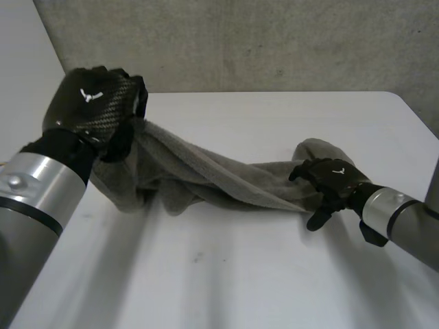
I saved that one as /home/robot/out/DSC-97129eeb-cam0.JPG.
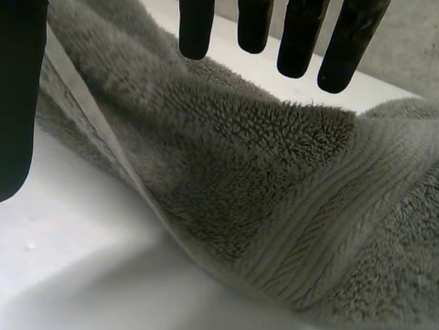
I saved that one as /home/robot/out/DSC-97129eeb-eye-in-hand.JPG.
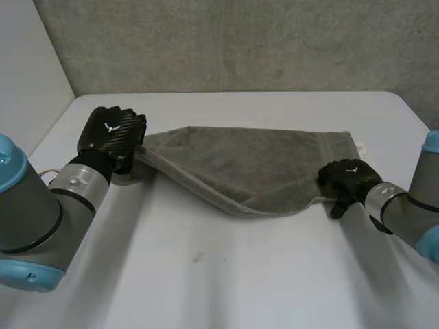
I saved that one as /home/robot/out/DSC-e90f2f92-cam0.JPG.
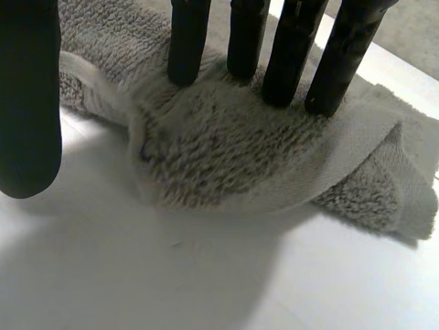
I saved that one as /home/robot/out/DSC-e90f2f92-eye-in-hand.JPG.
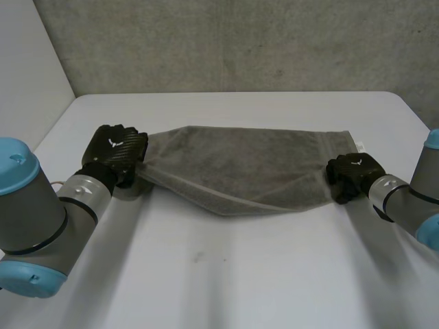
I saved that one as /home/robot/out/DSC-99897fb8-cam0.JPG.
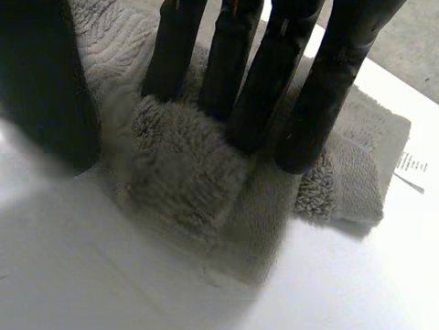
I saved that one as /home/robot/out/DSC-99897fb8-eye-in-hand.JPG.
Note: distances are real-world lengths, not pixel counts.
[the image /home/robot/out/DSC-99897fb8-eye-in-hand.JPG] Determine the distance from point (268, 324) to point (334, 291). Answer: It's about 3.3 centimeters.
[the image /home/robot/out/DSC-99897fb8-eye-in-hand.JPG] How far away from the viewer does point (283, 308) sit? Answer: Somewhere near 11.5 centimeters.
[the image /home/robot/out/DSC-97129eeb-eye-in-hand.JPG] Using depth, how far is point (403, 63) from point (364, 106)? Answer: Straight line: 19.5 centimeters.
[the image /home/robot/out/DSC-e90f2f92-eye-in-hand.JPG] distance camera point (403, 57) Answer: 56.0 centimeters.
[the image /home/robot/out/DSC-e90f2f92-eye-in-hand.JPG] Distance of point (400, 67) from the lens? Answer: Its depth is about 52.5 centimeters.
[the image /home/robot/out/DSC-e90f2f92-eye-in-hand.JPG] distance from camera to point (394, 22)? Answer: About 54.8 centimeters.
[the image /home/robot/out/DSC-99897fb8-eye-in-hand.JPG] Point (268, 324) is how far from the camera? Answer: Roughly 11.0 centimeters.
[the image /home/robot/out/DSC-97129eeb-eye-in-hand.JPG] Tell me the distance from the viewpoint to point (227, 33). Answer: Point (227, 33) sits about 63.9 centimeters away.
